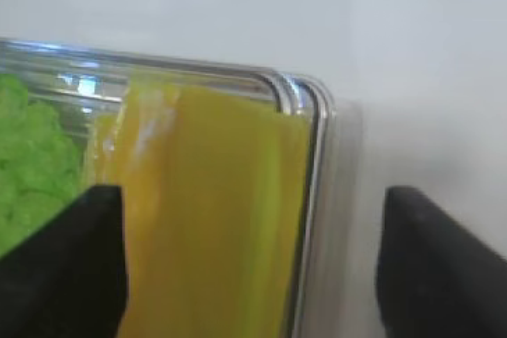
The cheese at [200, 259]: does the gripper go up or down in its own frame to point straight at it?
Down.
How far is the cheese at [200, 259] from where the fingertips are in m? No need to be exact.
Approximately 0.06 meters.
